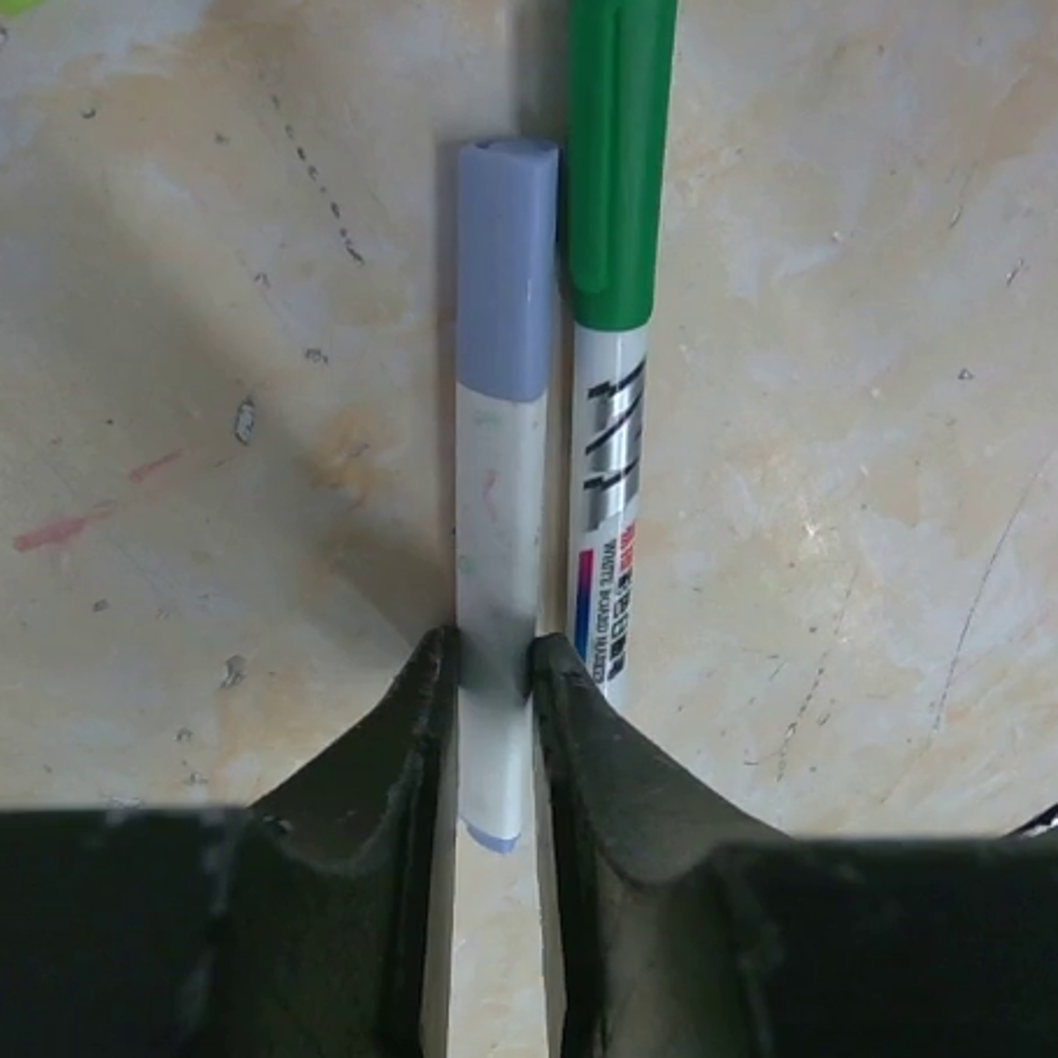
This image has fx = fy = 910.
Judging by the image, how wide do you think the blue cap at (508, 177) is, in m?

0.012 m

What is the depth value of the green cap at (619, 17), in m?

0.098 m

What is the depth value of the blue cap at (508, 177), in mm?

105 mm

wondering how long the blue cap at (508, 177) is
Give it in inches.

1.2 in

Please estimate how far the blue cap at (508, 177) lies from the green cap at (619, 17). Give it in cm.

2.0 cm

